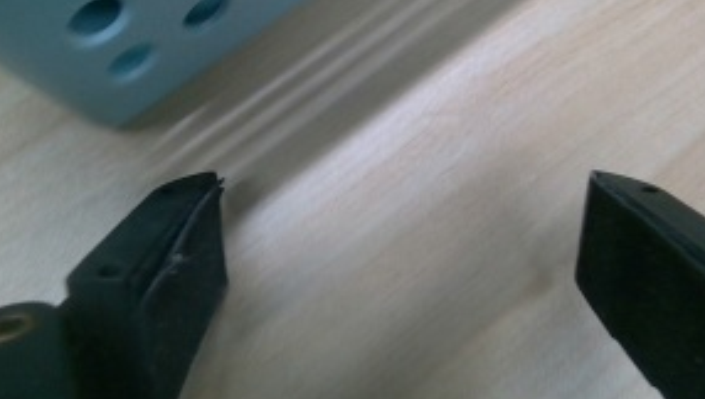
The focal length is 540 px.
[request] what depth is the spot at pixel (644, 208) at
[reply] 7.9 centimeters.
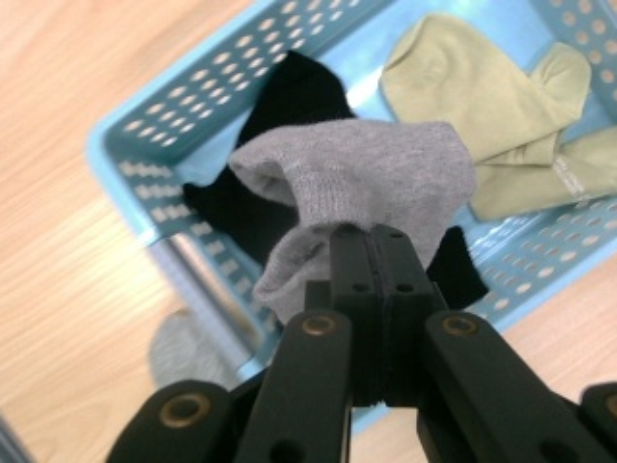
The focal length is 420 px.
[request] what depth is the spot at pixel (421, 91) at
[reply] 27.9 centimeters.
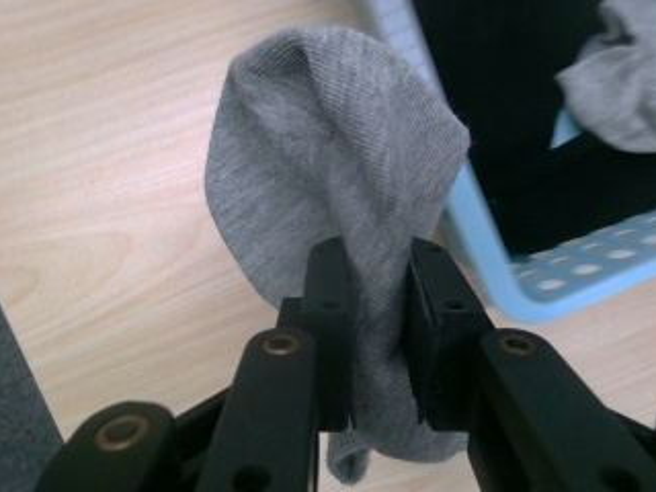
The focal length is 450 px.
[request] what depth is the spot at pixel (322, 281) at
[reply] 8.5 centimeters.
